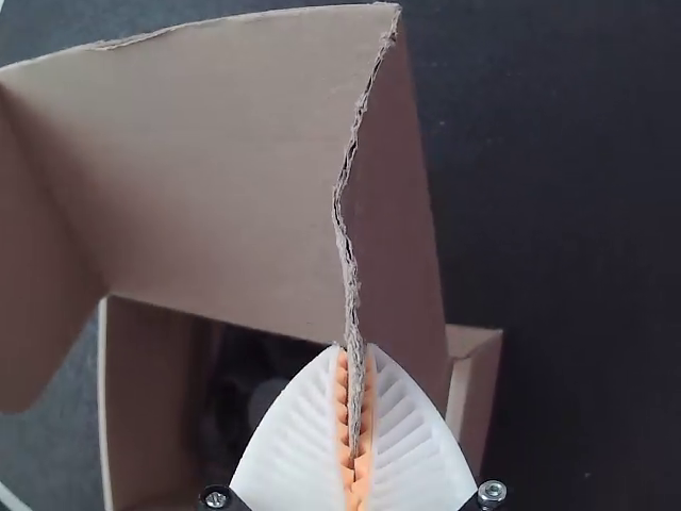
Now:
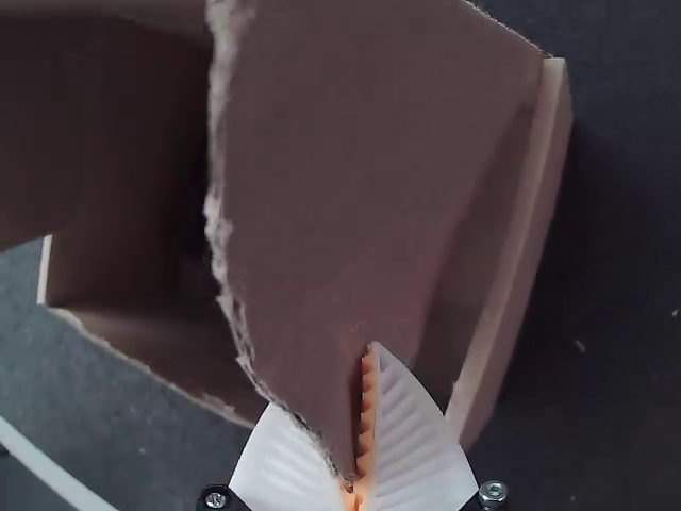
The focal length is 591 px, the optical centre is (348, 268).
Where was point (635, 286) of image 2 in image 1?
[554, 460]
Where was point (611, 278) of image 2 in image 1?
[534, 455]
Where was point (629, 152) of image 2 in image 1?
[555, 357]
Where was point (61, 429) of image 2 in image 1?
out of view
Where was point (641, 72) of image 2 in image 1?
[573, 286]
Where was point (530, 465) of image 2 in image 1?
out of view
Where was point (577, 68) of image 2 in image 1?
[516, 286]
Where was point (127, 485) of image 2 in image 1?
out of view
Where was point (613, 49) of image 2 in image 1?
[550, 266]
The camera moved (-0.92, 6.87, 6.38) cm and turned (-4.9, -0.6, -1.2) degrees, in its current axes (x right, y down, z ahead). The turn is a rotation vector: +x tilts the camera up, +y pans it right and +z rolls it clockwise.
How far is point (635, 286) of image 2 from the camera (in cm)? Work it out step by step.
In image 1: (554, 460)
Lens distortion: too large to triangulate
Depth ≈ 20.6 cm
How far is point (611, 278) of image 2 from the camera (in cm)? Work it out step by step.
In image 1: (534, 455)
Lens distortion: too large to triangulate
Depth ≈ 21.0 cm
